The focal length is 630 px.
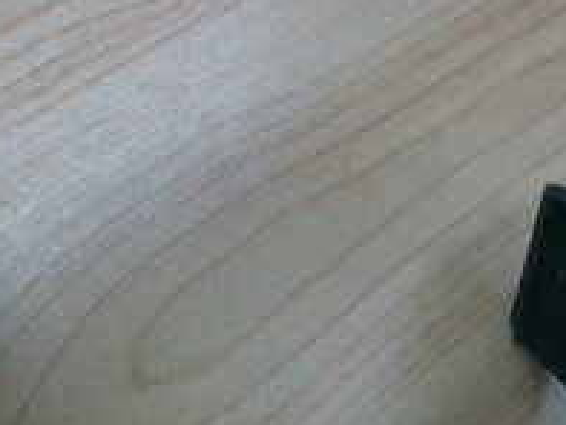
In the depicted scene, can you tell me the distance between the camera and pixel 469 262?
10.8 cm

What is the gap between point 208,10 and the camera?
118 millimetres

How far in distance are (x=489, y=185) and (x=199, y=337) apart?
0.185 feet

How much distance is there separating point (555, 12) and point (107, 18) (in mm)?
86

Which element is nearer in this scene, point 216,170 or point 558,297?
point 558,297

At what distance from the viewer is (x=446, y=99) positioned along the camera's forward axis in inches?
4.70

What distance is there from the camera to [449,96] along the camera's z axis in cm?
12.0

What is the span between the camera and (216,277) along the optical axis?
9.9 centimetres

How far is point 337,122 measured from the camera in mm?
114

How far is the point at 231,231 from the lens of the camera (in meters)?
0.103

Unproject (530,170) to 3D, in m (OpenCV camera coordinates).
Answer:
(0.041, -0.007, 0.117)

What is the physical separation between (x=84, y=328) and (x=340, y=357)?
0.039m

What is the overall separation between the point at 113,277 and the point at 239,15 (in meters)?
0.056

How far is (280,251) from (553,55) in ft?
0.216

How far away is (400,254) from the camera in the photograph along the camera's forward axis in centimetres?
10.6

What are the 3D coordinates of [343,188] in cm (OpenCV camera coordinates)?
(1.0, -0.4, 10.9)

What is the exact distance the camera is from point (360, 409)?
9.5 cm

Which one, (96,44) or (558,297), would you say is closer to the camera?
(558,297)

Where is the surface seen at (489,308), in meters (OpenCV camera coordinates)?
(0.032, 0.015, 0.105)

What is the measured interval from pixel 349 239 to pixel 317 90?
0.029m

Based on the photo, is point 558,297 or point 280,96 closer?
point 558,297
